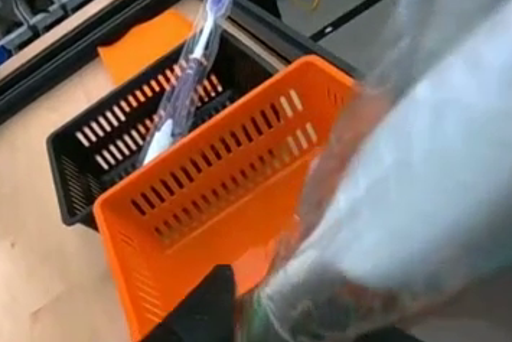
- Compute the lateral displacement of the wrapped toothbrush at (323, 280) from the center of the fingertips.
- Right by 0.007 meters.
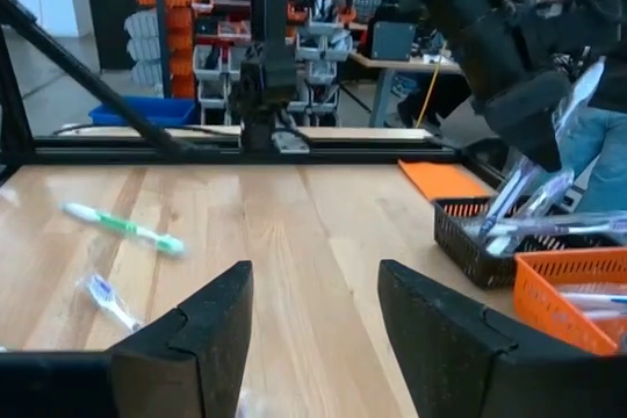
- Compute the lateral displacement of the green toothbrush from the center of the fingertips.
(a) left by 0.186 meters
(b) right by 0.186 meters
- (a) left by 0.186 meters
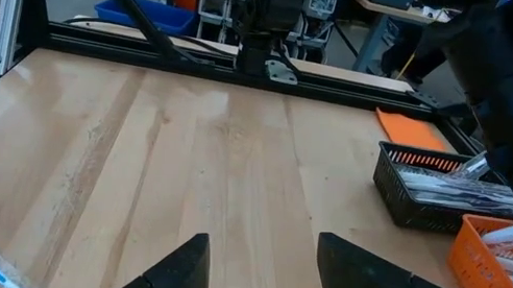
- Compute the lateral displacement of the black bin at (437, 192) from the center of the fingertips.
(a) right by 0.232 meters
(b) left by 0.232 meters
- (a) right by 0.232 meters
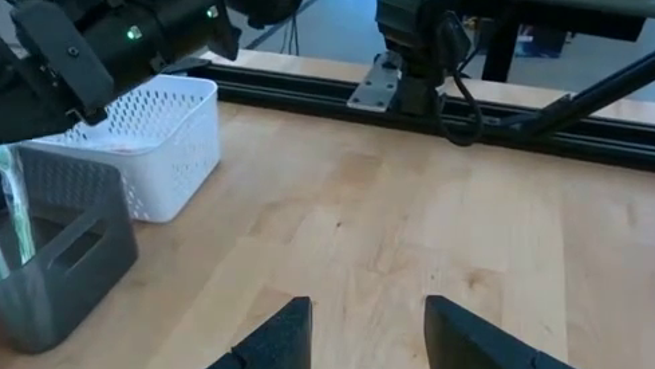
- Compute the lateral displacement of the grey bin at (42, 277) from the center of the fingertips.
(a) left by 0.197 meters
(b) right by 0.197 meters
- (a) left by 0.197 meters
